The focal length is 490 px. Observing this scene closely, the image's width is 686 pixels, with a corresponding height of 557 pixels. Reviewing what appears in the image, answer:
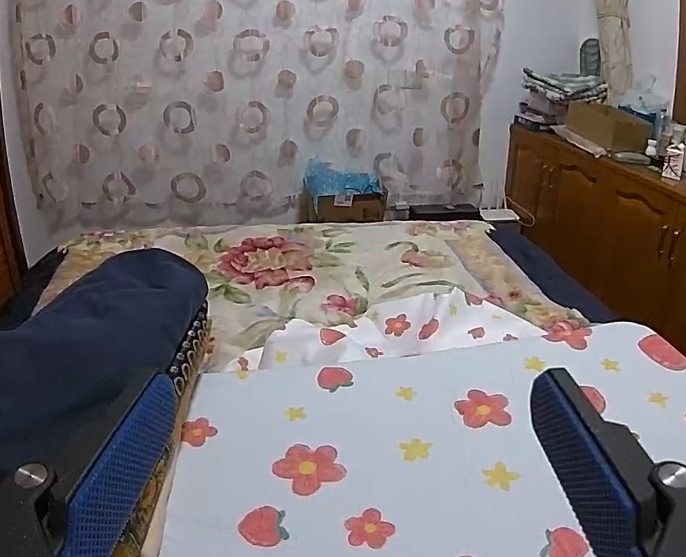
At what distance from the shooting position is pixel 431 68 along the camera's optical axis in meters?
1.923

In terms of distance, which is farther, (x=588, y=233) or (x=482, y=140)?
(x=482, y=140)

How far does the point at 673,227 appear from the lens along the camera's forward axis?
126.4cm

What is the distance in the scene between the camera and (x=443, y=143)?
2.072m

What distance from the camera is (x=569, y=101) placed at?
1745 mm

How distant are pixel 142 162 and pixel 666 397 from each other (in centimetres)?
198.3

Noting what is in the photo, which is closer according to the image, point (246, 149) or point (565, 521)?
point (565, 521)

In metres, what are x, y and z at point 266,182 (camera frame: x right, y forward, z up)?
(-0.327, 2.037, 0.405)

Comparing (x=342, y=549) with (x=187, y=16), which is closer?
(x=342, y=549)

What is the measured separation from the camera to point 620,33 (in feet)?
5.411

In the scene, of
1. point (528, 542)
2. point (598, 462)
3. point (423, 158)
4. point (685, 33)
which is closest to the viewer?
point (598, 462)

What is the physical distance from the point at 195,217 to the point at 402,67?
3.591 ft

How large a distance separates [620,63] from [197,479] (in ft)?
7.069

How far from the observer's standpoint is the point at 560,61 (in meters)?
2.008

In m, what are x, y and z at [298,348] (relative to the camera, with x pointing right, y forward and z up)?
(-0.066, 0.715, -0.104)

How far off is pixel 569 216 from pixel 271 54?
1374mm

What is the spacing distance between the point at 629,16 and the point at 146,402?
7.603ft

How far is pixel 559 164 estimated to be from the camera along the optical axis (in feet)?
5.967

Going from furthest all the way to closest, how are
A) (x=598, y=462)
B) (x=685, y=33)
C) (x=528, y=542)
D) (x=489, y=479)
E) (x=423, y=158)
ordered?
1. (x=423, y=158)
2. (x=685, y=33)
3. (x=489, y=479)
4. (x=528, y=542)
5. (x=598, y=462)

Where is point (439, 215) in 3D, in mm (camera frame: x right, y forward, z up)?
(417, 2081, 270)

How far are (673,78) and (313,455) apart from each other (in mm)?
1988

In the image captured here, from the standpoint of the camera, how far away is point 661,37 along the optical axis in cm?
149.7

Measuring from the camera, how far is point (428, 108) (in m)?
1.997
